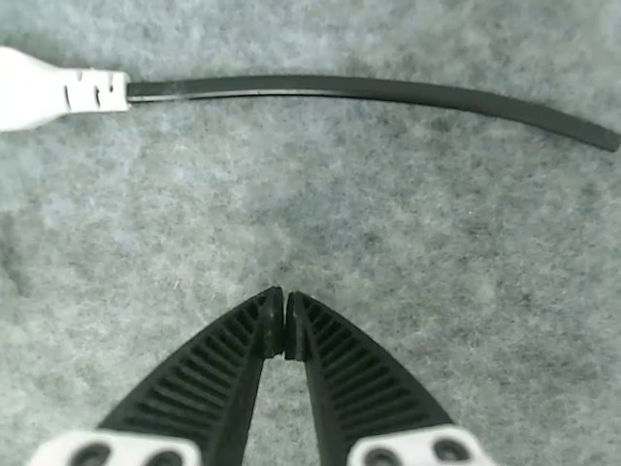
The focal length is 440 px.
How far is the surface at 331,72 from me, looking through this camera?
I'd estimate 11.5 cm.
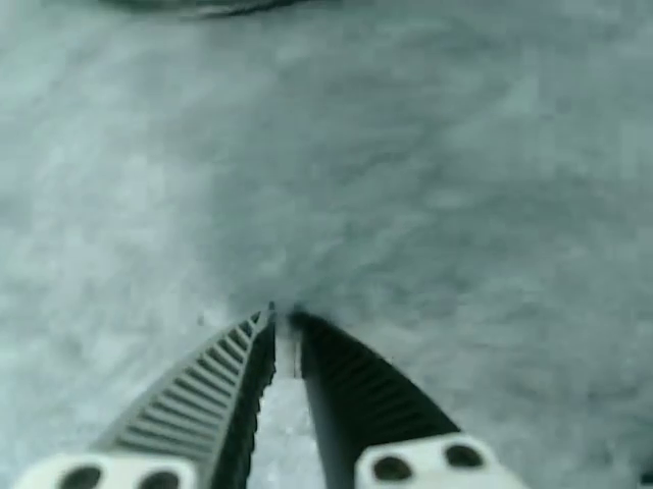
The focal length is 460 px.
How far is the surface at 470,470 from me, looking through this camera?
I'd estimate 8.1 cm.
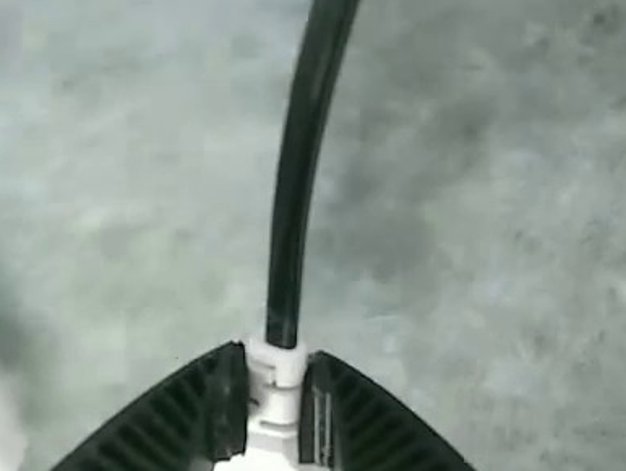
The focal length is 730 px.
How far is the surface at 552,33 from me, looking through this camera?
I'd estimate 14.0 cm.
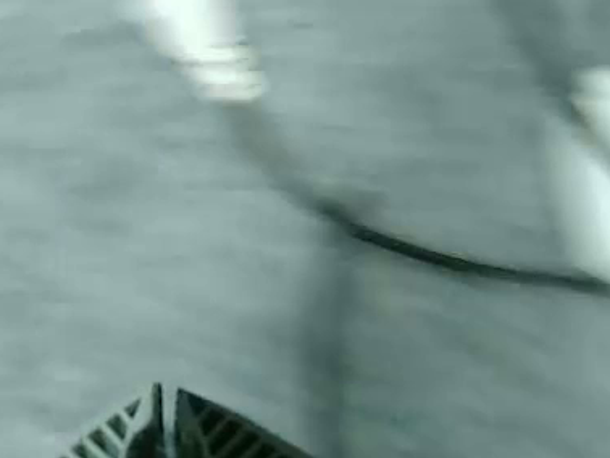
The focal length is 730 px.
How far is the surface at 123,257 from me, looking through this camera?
I'd estimate 17.8 cm.
